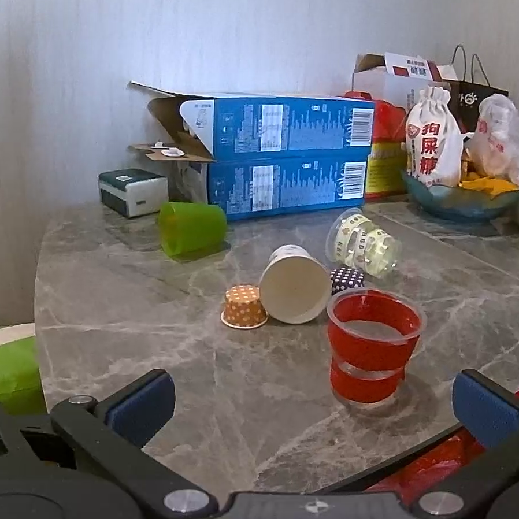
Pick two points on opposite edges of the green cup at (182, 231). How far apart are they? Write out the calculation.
True size ≈ 9.8 cm
Opposite edges: (158, 231), (226, 231)
Size in pixels = 226 - 158 = 68 px
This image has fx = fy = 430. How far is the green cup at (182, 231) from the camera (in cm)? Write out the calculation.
Depth = focal length × true size / size in pixels = 430 × 9.8 / 68 = 62.0 cm
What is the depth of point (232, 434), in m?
0.30
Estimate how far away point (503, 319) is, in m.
0.46
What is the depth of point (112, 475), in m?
0.06
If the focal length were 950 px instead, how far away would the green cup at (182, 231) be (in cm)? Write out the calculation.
Depth = focal length × true size / size in pixels = 950 × 9.8 / 68 = 136.9 cm
